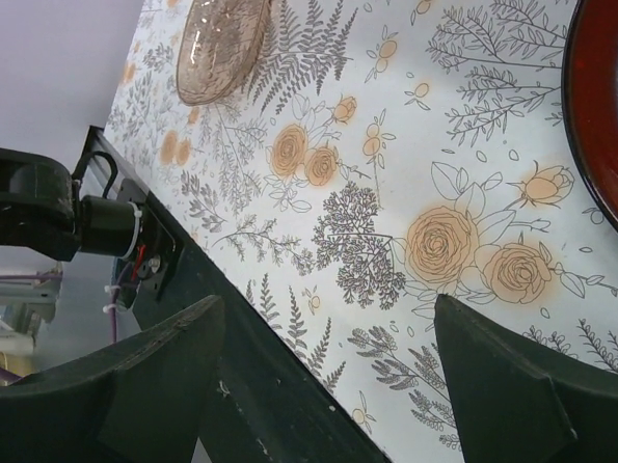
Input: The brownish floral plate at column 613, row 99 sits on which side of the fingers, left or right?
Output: Should be right.
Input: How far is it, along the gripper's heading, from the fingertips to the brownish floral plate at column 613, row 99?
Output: Approximately 58 mm.
